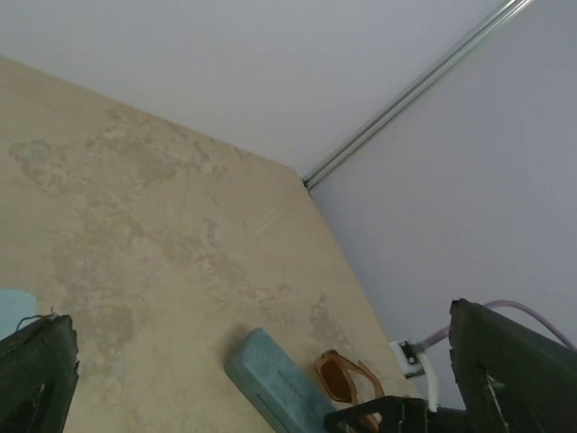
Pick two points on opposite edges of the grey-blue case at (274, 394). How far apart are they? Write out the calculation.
Actual span ≈ 6.8 cm
Opposite edges: (257, 409), (301, 371)
Span in the image = √((301 − 257)² + (409 − 371)²) = 58 px
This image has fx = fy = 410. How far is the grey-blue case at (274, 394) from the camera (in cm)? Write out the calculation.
Distance from the camera = focal length × actual span ÷ span in the image = 410 × 6.8 ÷ 58 = 48.1 cm
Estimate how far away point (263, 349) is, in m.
0.47
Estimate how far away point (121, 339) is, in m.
0.39
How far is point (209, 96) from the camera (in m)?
0.73
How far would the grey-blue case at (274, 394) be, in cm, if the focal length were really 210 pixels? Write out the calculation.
Distance from the camera = focal length × actual span ÷ span in the image = 210 × 6.8 ÷ 58 = 24.6 cm
